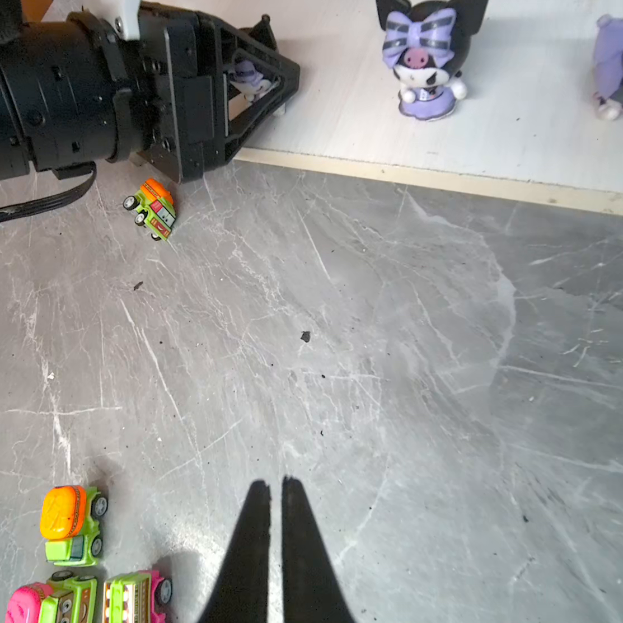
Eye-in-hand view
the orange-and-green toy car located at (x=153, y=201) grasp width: 4.4 cm
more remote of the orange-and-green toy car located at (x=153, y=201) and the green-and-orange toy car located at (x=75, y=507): the orange-and-green toy car
